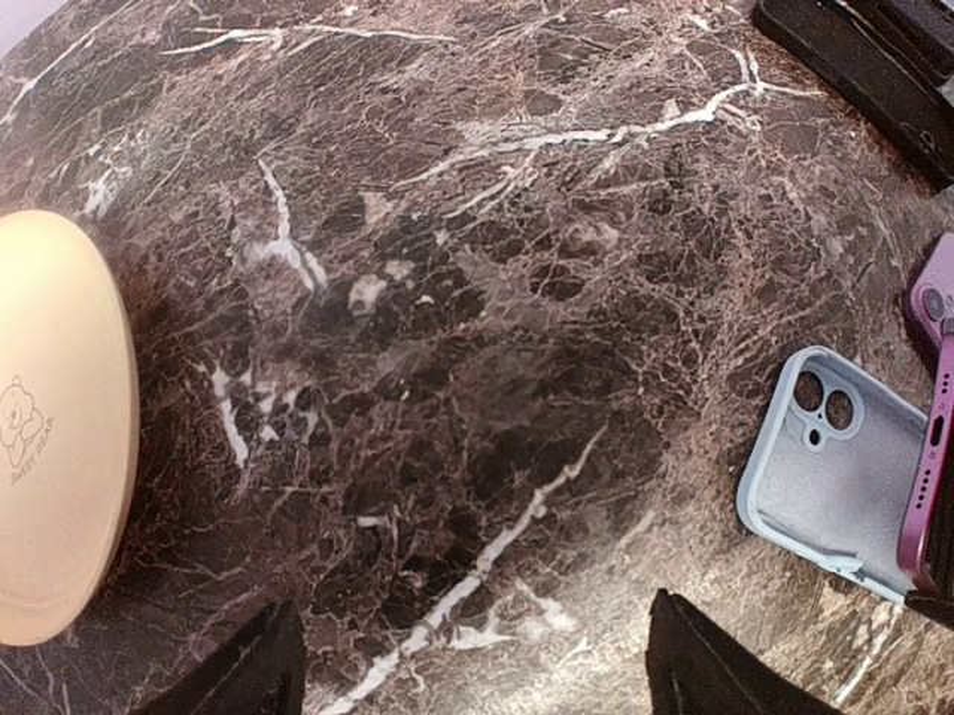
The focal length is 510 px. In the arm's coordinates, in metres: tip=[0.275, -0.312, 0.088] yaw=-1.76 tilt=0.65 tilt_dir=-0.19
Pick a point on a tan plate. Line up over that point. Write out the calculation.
Tan plate: pixel (52, 432)
Where the gripper would land: (476, 568)
Gap right in the image: about -0.186 m
Gap up in the image: about 0.043 m
Image right, in the arm's axes = (cos(yaw), sin(yaw)) = (cos(-1.76), sin(-1.76)) = (-0.188, -0.982)
Image up, in the arm's axes = (-sin(yaw), cos(yaw)) = (0.982, -0.188)
Move = gap right * image right + gap up * image up = -0.186 * (-0.188, -0.982) + 0.043 * (0.982, -0.188) = (0.077, 0.175) m
Goal = tip + move = (0.275, -0.312) + (0.077, 0.175) = (0.352, -0.137) m
Length of the move = sqrt(0.077^2 + 0.175^2) = 0.191 m
Lined up before moving (within 0.02 m)? 0.191 >= 0.02, so no
